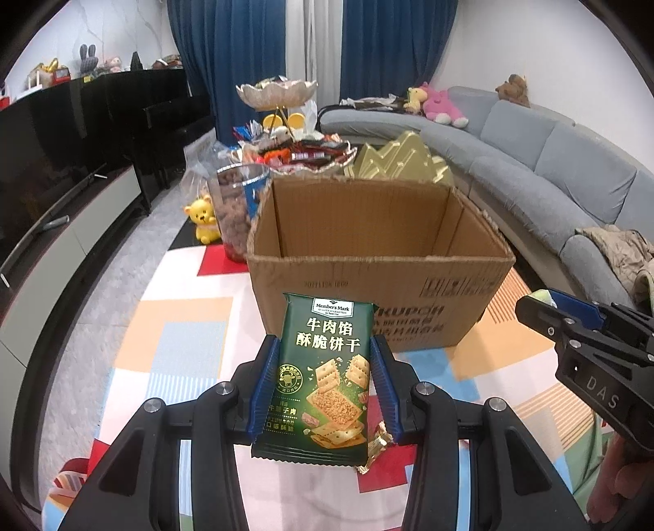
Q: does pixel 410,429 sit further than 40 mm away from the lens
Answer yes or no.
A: Yes.
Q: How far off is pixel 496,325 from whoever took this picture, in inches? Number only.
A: 11.9
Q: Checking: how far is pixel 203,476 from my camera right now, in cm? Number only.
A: 4.1
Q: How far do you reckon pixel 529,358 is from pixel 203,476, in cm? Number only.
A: 39.3
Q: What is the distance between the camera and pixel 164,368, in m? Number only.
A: 0.255
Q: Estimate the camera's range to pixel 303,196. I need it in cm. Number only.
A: 28.7
